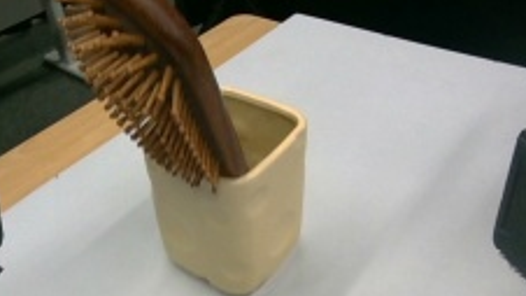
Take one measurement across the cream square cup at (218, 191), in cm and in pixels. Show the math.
Actual span ≈ 9.9 cm
Opposite edges: (153, 188), (304, 195)
Span in the image = sqrt((304 - 153)^2 + (195 - 188)^2) = 151 px
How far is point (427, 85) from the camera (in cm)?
52.4
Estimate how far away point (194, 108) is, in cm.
23.0
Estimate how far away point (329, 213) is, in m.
0.40
